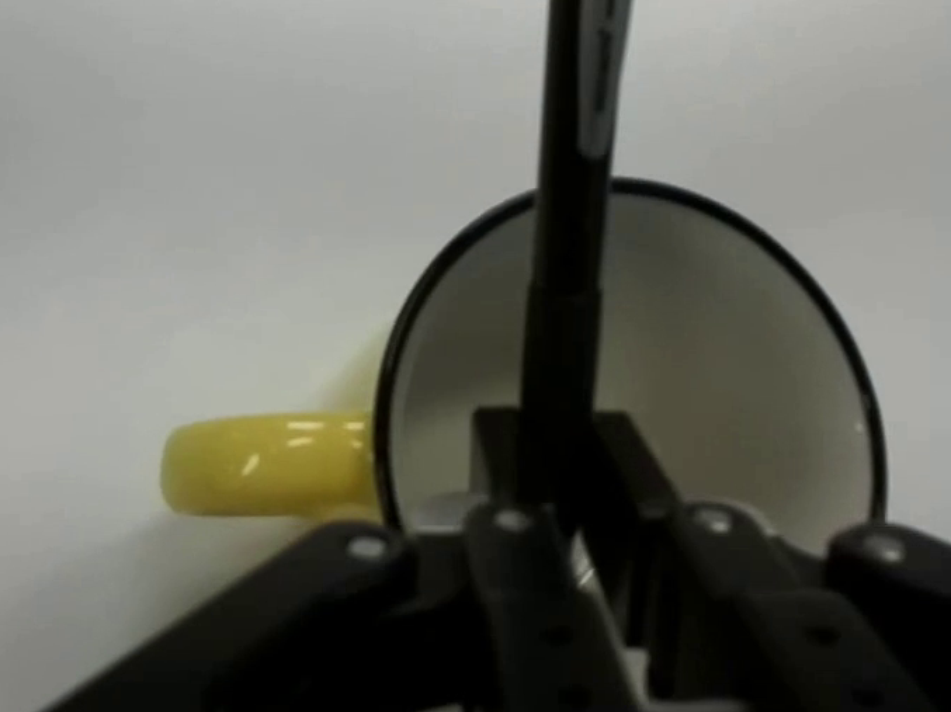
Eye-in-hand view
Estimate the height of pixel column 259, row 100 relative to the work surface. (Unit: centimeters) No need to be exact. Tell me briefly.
Its height is 0 centimetres.
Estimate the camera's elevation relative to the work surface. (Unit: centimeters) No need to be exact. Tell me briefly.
The camera is at 24 centimetres.
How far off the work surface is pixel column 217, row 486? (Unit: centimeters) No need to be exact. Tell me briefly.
It's 6 centimetres up.
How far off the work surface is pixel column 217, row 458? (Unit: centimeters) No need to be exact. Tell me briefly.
It's 6 centimetres up.
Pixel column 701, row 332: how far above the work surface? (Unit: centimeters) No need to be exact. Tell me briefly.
It's 6 centimetres up.
